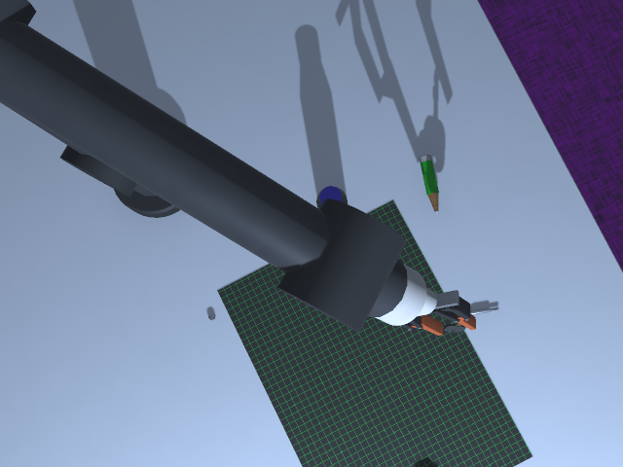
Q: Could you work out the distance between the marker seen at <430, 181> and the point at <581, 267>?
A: about 255 mm
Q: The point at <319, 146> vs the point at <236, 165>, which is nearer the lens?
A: the point at <236, 165>
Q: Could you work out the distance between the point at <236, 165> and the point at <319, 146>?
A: about 418 mm
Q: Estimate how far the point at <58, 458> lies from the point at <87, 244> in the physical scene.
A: about 319 mm
